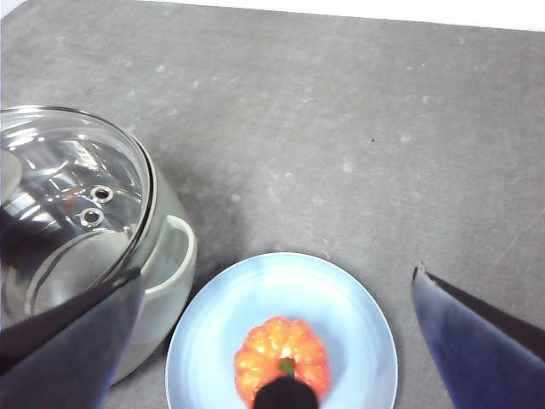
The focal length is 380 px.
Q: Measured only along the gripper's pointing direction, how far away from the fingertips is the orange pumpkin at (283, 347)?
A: 128 millimetres
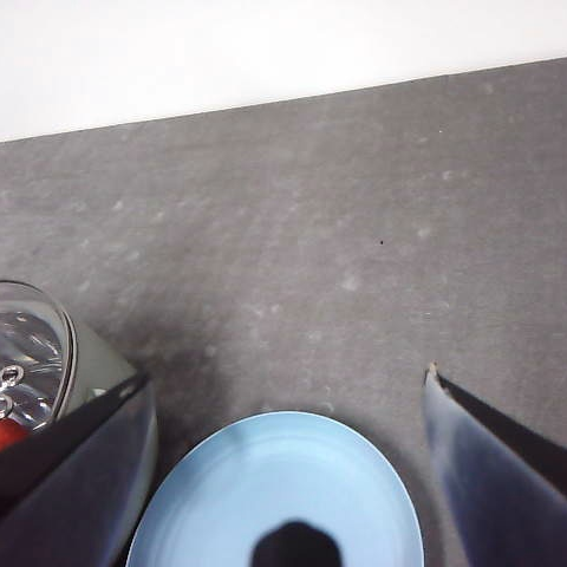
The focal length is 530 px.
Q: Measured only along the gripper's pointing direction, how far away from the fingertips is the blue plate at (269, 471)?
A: 205 millimetres
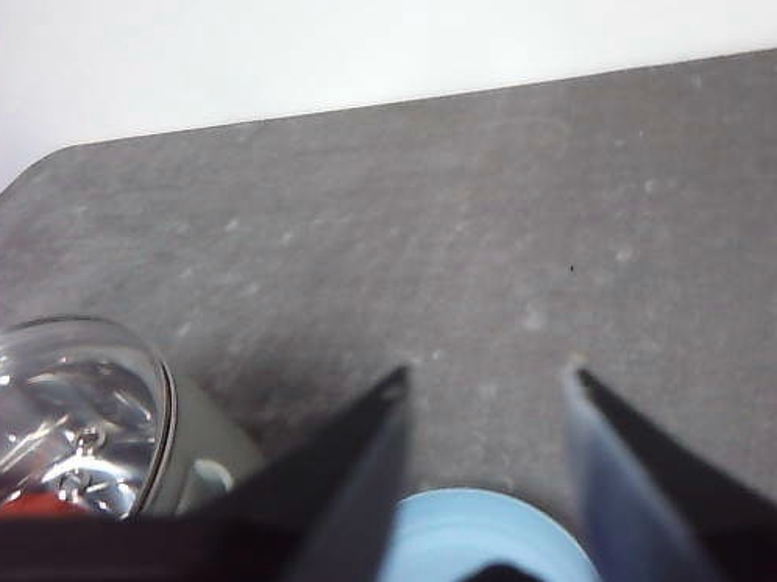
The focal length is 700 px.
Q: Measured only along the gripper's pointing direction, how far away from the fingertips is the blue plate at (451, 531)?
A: 202 millimetres
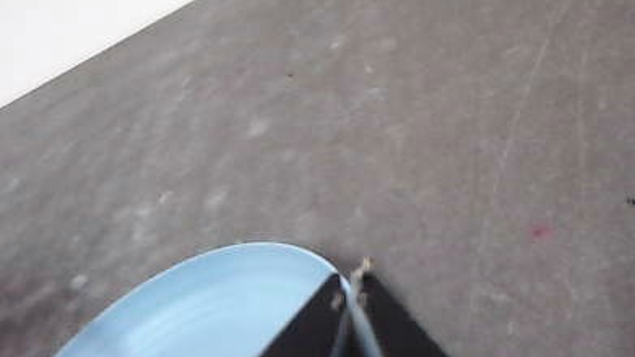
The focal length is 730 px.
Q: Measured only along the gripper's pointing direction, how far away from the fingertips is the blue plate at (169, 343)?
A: 179 millimetres
